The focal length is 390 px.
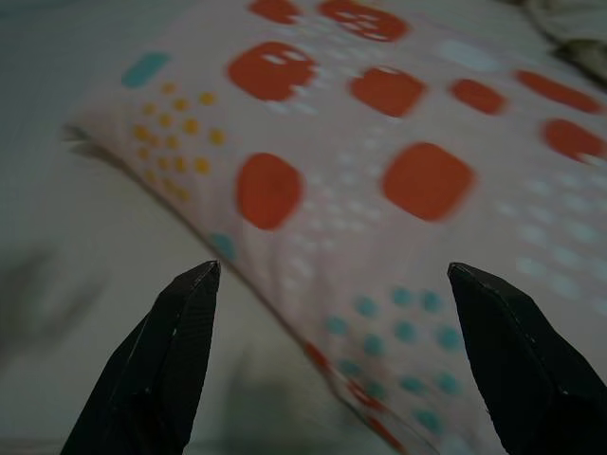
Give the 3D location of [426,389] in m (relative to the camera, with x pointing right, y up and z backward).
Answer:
(0.078, -0.100, -0.239)

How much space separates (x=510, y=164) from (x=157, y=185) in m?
0.30

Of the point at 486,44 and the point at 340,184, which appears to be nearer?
the point at 340,184

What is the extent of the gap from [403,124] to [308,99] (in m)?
0.08

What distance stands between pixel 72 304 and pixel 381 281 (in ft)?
0.98

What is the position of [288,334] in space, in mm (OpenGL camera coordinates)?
(-10, -92, -332)

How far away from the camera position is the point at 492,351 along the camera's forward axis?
0.09m

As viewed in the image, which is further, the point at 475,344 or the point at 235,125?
the point at 235,125

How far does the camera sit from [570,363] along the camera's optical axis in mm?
69

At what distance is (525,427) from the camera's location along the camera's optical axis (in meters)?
0.07

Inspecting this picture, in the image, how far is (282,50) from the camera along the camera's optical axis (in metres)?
0.34

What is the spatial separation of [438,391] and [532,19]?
723 mm

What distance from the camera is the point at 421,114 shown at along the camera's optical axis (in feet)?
1.01

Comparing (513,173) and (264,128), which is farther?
(264,128)

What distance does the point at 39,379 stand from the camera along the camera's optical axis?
339 mm

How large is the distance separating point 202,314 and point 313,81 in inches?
10.85

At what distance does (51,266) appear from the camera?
0.40m

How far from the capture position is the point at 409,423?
0.818ft

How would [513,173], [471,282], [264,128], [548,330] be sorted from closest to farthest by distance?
[548,330]
[471,282]
[513,173]
[264,128]

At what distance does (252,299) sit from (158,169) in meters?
0.15

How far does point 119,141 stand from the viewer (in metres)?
0.38

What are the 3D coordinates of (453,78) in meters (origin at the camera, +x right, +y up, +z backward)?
(0.133, 0.129, -0.333)

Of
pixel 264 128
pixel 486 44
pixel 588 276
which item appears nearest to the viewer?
pixel 588 276
